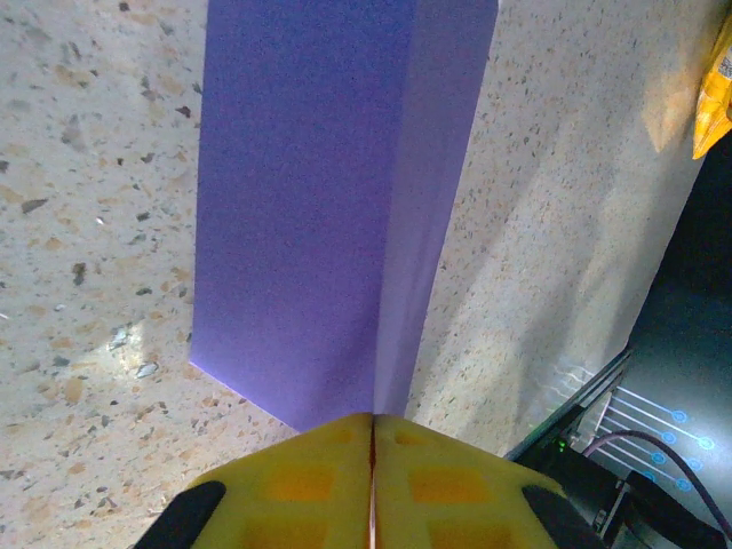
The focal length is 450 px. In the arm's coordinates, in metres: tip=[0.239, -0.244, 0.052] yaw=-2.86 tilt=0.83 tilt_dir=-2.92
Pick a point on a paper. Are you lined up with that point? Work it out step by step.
Paper: pixel (320, 206)
Spot straight below the gripper: (304, 386)
Gap right in the image ~ 0.008 m
Gap up in the image ~ 0.043 m
Image right, in the arm's axes = (cos(yaw), sin(yaw)) = (cos(-2.86), sin(-2.86)) = (-0.961, -0.278)
Image up, in the arm's axes = (-sin(yaw), cos(yaw)) = (0.278, -0.961)
Move = gap right * image right + gap up * image up = 0.008 * (-0.961, -0.278) + 0.043 * (0.278, -0.961) = (0.004, -0.044) m
Target = tip + move = (0.239, -0.244) + (0.004, -0.044) = (0.243, -0.288) m
Distance to move = sqrt(0.004**2 + (-0.044)**2) = 0.044 m
Lined up (within 0.02 m)? 0.044 >= 0.02, so no
